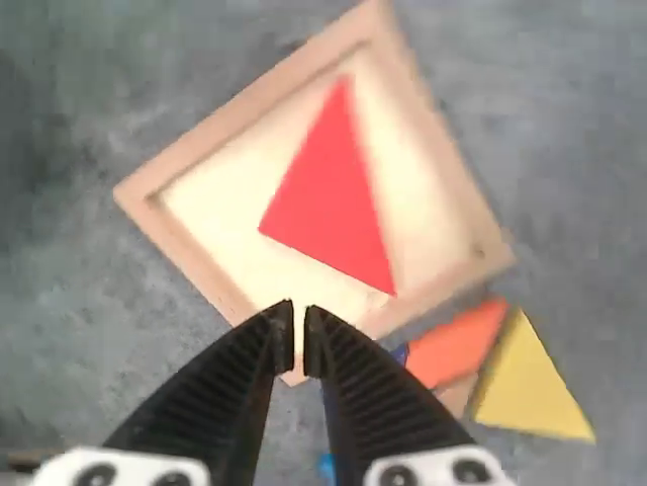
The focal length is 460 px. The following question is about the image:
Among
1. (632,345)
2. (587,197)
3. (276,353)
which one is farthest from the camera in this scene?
(632,345)

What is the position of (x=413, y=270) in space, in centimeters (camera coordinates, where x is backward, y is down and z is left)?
(-21.2, 1.5, -4.4)

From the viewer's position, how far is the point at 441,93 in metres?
0.181

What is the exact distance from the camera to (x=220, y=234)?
7.94 inches

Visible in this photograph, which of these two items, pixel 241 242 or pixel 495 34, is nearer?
pixel 495 34

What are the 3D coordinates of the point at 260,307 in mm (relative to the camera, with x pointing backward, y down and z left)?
(-219, 33, 28)

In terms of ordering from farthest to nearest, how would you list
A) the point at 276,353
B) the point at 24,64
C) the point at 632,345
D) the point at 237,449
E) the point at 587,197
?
1. the point at 632,345
2. the point at 587,197
3. the point at 24,64
4. the point at 276,353
5. the point at 237,449

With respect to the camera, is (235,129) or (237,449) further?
(235,129)

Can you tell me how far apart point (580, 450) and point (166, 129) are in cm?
28.4

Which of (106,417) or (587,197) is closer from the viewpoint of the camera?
(587,197)

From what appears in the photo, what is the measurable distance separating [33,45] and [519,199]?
0.662 feet

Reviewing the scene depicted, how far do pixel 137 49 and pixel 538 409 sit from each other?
0.258m

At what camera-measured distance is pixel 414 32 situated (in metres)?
0.171

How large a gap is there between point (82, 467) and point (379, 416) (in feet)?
0.167

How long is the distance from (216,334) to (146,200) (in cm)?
7.3

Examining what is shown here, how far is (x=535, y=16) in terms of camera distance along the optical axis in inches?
6.74

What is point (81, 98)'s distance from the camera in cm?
17.6

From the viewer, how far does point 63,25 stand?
0.543ft

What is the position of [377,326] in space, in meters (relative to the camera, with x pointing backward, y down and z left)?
(-0.222, 0.043, -0.029)

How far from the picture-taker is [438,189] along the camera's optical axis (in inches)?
7.78

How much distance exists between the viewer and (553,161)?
19.5cm

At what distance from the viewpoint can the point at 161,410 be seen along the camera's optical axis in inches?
3.40

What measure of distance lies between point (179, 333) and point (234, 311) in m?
0.031
